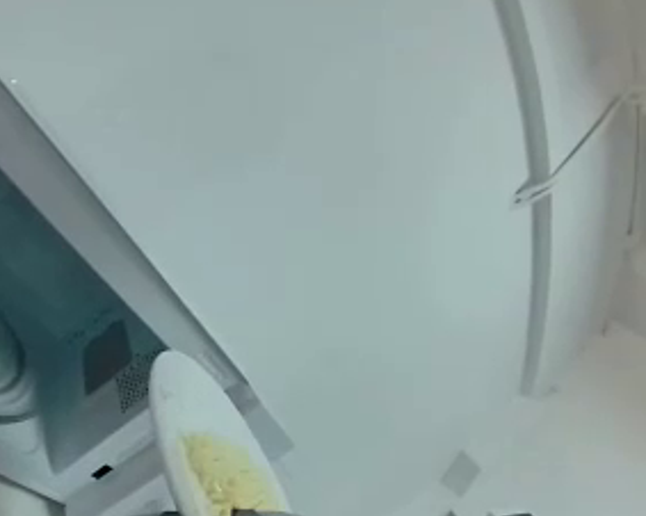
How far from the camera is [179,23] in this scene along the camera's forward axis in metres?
0.516

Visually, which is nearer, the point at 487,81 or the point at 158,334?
the point at 158,334

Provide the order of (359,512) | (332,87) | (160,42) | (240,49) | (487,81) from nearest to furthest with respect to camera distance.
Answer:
(160,42) < (240,49) < (332,87) < (487,81) < (359,512)

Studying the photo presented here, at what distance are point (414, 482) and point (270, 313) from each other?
139.4 cm

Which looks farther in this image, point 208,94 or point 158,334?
point 208,94

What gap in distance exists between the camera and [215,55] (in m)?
0.563

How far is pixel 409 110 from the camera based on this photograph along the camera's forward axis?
2.708 feet

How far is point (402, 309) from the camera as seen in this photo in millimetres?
1011

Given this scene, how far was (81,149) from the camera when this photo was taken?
474mm

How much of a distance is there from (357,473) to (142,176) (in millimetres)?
1283

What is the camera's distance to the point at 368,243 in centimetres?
86.6

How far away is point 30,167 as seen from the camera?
0.505 ft

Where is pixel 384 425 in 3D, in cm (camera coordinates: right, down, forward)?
(24.8, 58.7, 118.1)

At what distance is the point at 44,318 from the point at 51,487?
0.267m

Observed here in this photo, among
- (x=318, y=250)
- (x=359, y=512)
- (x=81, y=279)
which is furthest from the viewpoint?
(x=359, y=512)

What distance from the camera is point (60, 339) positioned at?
39.1 centimetres

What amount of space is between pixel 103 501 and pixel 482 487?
1971 mm

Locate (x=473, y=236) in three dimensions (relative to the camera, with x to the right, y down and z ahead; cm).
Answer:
(45.6, -7.4, 109.2)

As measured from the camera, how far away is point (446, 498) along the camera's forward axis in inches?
63.02

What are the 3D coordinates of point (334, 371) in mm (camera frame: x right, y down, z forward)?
(41, 309, 942)

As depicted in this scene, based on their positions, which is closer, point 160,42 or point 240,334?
point 160,42

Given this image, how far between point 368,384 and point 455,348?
398 millimetres

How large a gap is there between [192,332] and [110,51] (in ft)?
1.663
